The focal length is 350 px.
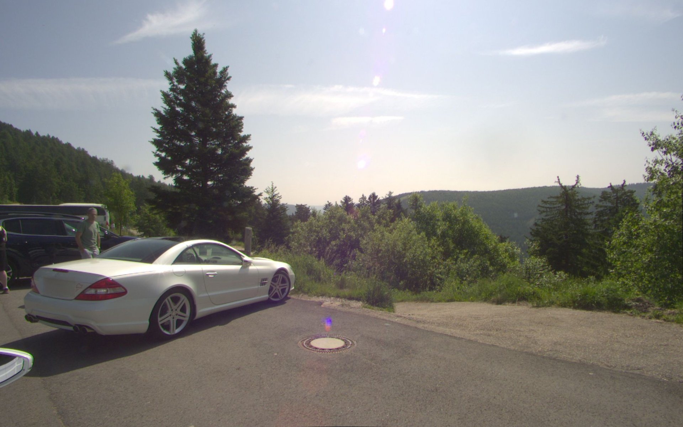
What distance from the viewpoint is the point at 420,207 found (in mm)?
17951

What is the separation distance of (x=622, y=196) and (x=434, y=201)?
45.9 metres

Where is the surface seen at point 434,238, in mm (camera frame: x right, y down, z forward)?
(4829, 917, 18210)

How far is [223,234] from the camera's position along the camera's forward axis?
62.3 ft

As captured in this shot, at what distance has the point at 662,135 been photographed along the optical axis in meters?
10.3

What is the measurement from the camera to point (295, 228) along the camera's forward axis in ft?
106

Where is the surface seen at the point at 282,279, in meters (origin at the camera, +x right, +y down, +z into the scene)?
(-1.21, 1.16, 7.15)

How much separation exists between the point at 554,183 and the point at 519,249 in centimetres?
4180

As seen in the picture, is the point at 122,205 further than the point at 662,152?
Yes

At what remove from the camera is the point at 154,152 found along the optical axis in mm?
17504

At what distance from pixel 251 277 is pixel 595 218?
5743 centimetres

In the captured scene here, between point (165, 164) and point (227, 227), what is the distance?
443cm

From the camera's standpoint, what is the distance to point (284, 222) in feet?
104

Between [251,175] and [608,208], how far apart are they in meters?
52.3

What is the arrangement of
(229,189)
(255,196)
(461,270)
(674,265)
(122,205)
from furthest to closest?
1. (122,205)
2. (255,196)
3. (229,189)
4. (461,270)
5. (674,265)

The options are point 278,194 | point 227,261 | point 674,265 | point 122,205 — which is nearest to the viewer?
point 227,261

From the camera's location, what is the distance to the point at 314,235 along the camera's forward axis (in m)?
27.3

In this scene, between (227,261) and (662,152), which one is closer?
(227,261)

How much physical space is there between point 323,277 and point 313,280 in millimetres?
523

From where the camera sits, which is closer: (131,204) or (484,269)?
(484,269)

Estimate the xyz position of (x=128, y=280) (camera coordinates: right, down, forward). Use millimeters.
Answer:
(-2590, 706, 4243)

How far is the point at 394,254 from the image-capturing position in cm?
1461

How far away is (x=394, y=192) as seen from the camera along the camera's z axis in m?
30.1
